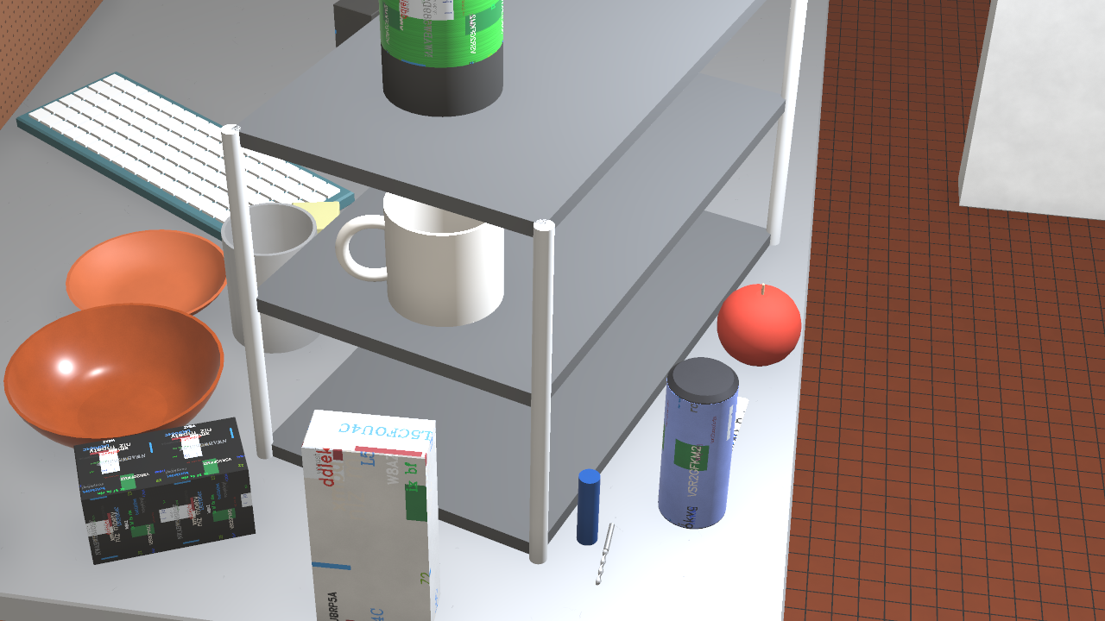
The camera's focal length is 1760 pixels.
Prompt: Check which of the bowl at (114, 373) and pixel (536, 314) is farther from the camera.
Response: the bowl at (114, 373)

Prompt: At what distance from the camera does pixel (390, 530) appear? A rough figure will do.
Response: 4 ft

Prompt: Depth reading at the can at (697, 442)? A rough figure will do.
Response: 4 ft

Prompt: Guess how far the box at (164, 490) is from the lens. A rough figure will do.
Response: 4 ft

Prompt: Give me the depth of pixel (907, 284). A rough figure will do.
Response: 9 ft

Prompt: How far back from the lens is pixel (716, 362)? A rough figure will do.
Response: 4 ft

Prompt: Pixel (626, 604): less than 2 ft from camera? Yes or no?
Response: no

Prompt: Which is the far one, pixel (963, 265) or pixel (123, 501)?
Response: pixel (963, 265)

